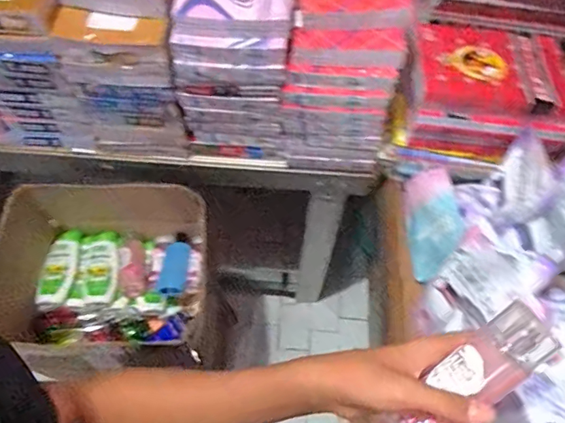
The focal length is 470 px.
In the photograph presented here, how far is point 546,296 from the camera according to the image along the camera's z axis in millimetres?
711

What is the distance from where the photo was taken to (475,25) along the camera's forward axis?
821 millimetres

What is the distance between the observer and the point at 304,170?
0.870 metres

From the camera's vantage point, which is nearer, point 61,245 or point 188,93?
point 188,93

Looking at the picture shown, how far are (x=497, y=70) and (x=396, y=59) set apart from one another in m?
0.192

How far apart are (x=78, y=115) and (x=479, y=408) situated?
2.433 ft

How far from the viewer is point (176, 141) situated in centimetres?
84.2

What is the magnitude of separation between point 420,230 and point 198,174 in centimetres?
42.2

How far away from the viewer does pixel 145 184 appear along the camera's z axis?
90.1 centimetres

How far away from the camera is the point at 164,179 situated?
2.999 feet

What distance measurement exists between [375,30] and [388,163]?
240mm

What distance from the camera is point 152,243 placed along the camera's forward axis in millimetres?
1038

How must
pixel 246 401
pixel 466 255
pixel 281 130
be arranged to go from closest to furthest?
pixel 246 401 < pixel 466 255 < pixel 281 130

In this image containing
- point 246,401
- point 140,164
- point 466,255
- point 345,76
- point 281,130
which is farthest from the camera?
point 140,164

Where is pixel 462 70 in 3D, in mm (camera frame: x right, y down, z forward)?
(287, -226, 752)

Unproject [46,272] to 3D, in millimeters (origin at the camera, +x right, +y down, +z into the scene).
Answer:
(-469, 122, 938)

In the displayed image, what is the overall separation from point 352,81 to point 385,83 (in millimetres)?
49

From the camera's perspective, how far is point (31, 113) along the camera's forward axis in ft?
2.666

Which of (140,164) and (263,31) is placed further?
(140,164)

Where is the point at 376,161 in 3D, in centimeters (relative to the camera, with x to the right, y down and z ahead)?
(16.7, -8.8, 83.3)

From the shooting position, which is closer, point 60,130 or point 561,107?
point 561,107

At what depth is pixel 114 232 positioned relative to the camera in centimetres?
101.8

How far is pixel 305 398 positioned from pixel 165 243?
699mm
